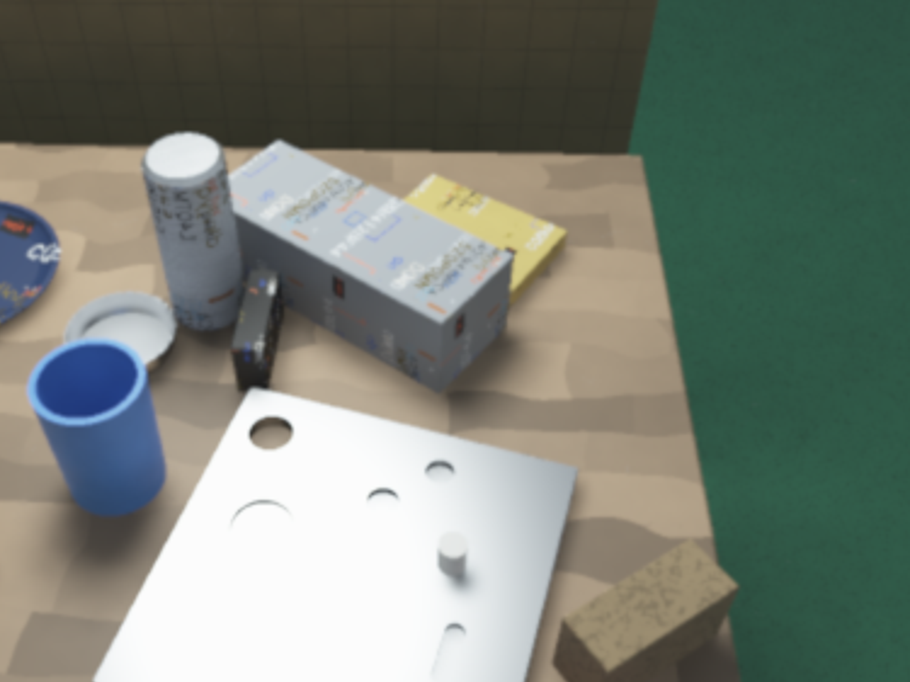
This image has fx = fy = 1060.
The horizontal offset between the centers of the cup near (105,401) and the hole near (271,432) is 99 mm.
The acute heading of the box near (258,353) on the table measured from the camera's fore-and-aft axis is 0°.
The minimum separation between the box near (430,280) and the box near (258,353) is 7 mm.
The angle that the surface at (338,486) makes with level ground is 0°.
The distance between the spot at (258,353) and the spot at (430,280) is 120 mm.
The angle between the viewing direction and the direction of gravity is 44°.
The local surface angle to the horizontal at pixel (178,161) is 0°.
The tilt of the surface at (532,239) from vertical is 90°.
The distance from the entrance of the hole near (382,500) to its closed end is 7 mm.
